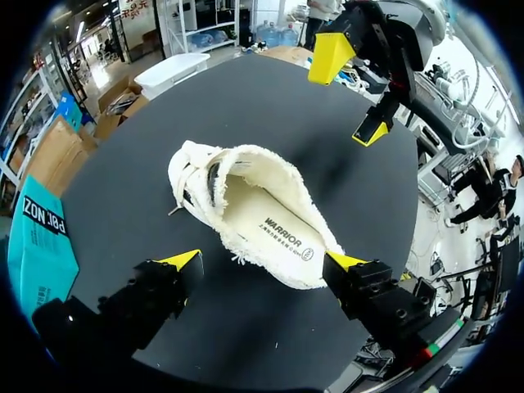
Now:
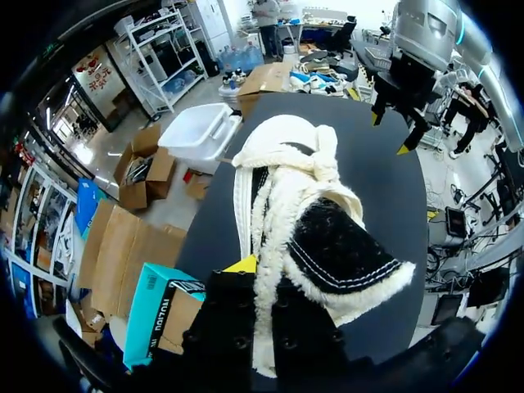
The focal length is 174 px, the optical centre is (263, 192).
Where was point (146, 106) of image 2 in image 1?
[167, 49]
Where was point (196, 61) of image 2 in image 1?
[232, 26]
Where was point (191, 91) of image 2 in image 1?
[215, 51]
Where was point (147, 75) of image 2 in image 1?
[179, 21]
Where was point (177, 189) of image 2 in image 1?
hidden
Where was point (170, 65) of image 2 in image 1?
[205, 19]
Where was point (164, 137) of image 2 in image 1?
[143, 75]
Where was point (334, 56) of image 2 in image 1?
[363, 60]
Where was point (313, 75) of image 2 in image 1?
hidden
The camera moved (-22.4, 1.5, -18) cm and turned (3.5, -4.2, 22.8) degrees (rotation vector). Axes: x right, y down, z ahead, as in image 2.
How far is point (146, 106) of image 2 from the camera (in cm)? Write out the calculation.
Match in image 1: (167, 49)
Lens distortion: too large to triangulate
Depth ~ 232.8 cm
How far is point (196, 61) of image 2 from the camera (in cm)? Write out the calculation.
Match in image 1: (232, 26)
Lens distortion: too large to triangulate
Depth ~ 251.0 cm
